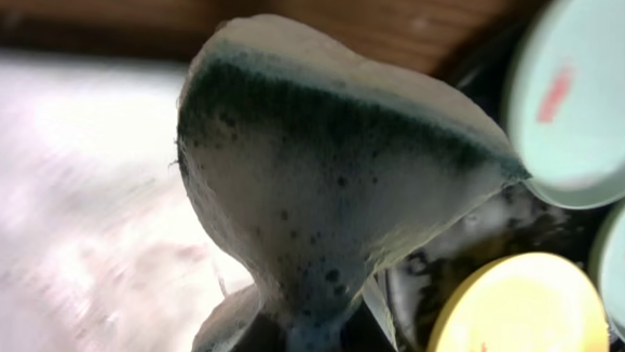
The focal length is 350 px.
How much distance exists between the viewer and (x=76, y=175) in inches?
7.45

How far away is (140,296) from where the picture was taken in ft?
0.703

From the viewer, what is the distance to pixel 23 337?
21.0 cm

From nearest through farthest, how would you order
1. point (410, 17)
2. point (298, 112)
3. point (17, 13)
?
point (298, 112) < point (17, 13) < point (410, 17)

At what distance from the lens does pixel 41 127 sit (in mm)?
179

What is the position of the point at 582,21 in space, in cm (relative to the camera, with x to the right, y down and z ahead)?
(19.3, -11.1, 24.7)

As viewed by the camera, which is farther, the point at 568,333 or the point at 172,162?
the point at 568,333

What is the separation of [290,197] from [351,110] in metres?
0.022

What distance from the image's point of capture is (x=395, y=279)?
0.268 metres

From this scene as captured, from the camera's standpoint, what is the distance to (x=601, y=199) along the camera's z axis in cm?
29.2

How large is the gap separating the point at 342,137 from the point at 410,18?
0.670 ft

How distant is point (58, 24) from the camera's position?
0.632 feet

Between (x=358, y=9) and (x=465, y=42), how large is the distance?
8.5cm

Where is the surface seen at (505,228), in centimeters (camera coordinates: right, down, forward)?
(15.8, 4.3, 28.4)

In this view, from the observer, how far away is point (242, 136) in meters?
0.074

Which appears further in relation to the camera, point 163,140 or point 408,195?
point 163,140

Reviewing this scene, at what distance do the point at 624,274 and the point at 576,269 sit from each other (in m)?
0.080

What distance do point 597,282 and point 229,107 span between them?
36.8 centimetres

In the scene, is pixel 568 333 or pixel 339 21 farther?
pixel 568 333

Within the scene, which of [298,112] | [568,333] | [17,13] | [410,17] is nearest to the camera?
[298,112]

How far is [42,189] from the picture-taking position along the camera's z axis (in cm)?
18.6

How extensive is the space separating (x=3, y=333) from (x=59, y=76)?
0.514 feet

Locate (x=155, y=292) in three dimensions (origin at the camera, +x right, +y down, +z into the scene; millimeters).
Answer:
(-96, 71, 215)
